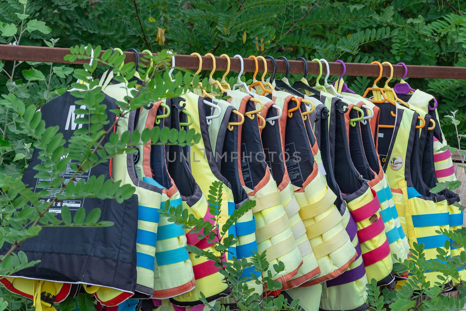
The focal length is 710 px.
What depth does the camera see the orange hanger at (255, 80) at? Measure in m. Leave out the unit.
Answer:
1.70
